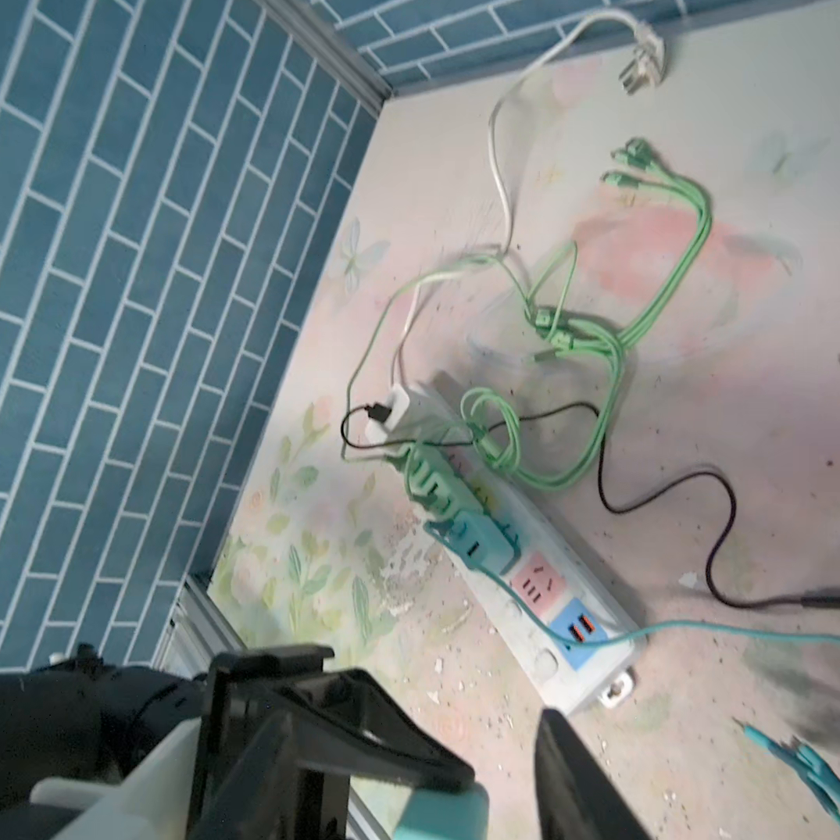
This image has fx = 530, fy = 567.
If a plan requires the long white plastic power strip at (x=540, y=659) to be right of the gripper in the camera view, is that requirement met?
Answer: yes
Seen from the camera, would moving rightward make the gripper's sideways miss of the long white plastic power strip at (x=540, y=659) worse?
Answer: no
